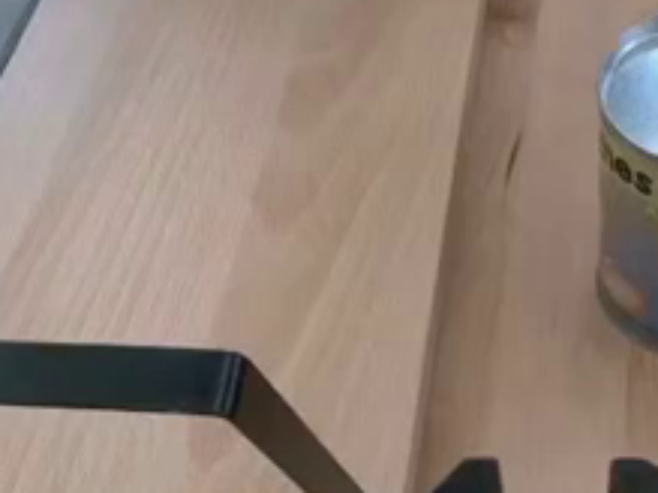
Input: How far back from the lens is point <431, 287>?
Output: 31.8 cm
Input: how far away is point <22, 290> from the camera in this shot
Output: 35.7 cm
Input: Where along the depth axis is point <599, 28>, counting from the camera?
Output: 44.6 cm
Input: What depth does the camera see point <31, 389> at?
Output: 15.9 cm
